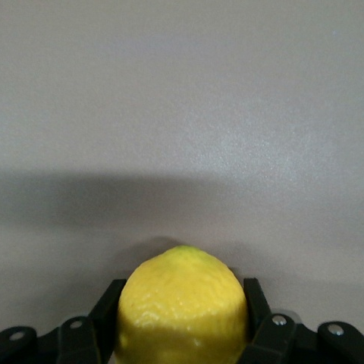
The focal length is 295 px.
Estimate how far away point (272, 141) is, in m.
0.17
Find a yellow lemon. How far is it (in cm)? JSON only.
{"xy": [180, 307], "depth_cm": 11.5}
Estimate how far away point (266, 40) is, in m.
0.17
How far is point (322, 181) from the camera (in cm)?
17.1
